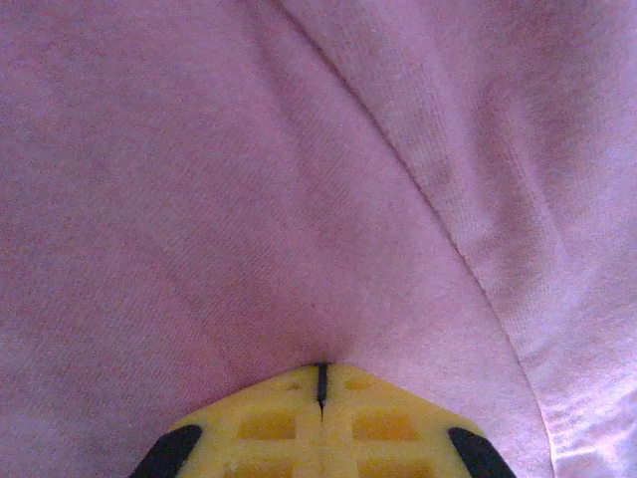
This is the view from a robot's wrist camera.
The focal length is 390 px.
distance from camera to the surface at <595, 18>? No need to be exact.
9 cm.
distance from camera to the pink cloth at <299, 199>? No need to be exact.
7 cm.
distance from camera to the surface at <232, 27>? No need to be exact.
6 cm.
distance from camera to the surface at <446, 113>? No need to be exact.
8 cm.
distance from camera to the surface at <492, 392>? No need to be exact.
13 cm.
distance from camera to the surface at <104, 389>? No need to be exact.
7 cm.
